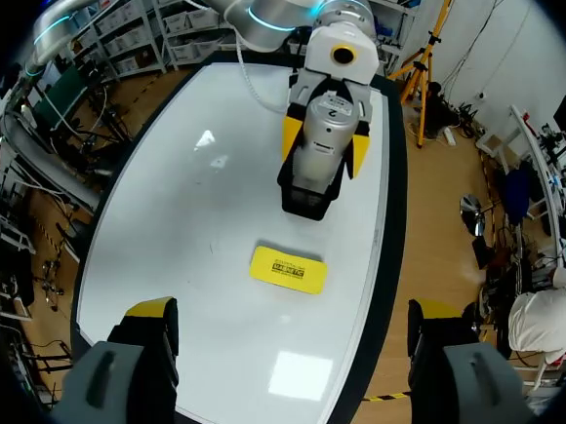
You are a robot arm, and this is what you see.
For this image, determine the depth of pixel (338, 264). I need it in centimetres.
Approximately 31.4 cm.
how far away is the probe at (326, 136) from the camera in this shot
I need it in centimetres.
Close to 17.0 cm.
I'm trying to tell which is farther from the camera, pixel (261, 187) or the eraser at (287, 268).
Pixel (261, 187) is deeper.
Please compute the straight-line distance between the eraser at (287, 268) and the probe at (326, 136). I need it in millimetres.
~190 mm
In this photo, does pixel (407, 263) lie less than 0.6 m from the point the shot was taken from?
Nope.
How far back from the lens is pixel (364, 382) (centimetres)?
Its depth is about 24.1 cm.
